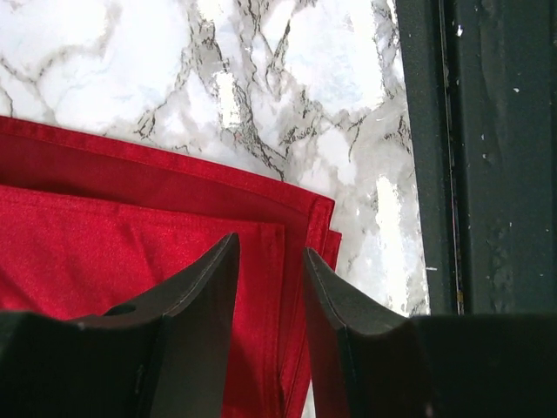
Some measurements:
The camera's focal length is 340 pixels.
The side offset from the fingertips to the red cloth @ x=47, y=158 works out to 10.9cm left.
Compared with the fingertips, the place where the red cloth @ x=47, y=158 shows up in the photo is higher.
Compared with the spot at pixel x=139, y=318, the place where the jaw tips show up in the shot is higher.
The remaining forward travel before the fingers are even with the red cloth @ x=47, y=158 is 4.6cm.
